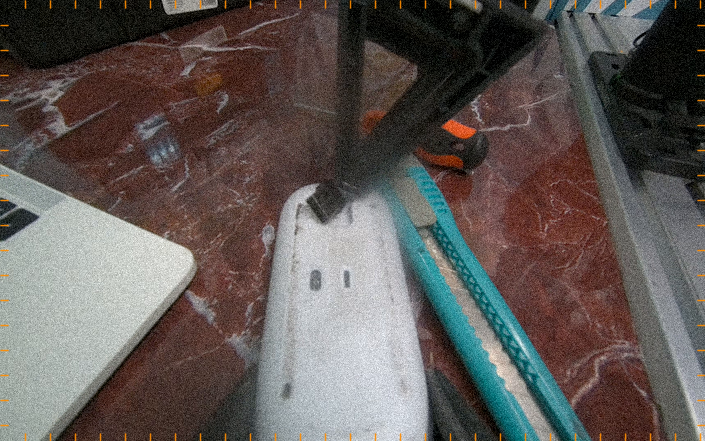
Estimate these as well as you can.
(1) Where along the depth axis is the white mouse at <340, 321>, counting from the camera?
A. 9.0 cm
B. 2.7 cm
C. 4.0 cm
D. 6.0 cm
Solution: A
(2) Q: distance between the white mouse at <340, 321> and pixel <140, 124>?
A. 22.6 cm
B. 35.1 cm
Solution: A
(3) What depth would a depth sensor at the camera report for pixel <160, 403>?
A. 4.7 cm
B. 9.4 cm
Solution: B
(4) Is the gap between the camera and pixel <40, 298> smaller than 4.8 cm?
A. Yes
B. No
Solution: B
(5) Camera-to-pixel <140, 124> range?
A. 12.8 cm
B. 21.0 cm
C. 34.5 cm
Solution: B
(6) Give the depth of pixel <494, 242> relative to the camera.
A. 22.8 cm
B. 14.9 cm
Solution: B
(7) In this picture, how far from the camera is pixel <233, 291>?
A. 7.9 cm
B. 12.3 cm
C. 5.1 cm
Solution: B
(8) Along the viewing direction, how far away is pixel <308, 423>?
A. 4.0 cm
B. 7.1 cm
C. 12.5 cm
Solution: B
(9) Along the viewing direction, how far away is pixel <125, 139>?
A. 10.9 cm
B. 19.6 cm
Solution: B
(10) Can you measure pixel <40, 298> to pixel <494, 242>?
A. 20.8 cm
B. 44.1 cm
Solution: A
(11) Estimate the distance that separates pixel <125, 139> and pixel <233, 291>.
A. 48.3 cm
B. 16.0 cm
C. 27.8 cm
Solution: B
